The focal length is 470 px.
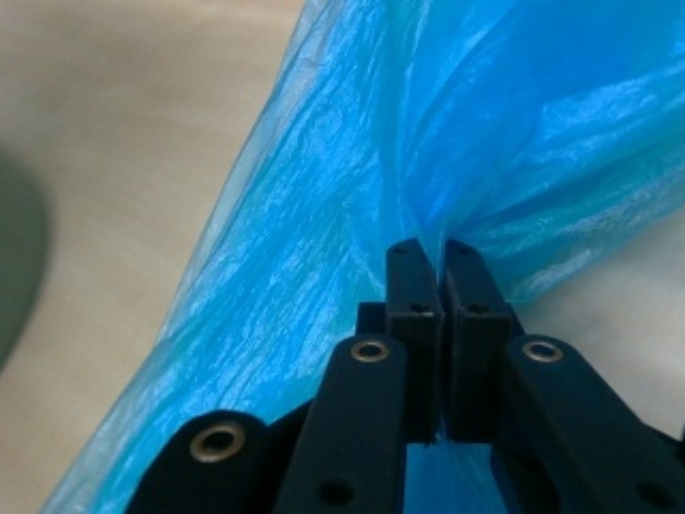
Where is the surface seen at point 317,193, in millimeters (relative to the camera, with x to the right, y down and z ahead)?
(-8, -21, 159)

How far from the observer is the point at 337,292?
5.10 inches

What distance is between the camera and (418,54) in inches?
6.26

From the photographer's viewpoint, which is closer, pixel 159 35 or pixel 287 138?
pixel 287 138

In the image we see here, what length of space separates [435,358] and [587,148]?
0.236 ft

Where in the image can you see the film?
[527, 138]

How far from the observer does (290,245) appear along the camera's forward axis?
15.0 cm

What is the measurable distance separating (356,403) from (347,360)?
10 mm

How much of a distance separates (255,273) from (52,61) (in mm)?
207

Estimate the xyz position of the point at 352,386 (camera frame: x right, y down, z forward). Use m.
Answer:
(0.001, 0.018, 0.066)

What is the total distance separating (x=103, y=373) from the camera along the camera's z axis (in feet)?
0.522

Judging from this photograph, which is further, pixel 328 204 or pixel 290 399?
pixel 328 204

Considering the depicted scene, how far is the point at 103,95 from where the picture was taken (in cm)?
23.4

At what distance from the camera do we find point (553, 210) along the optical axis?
4.33 inches

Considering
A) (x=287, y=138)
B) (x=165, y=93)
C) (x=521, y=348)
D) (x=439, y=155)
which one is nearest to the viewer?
(x=521, y=348)

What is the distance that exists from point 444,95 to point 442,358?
90mm

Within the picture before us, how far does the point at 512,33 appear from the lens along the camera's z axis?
0.136 meters

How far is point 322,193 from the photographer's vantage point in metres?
0.158
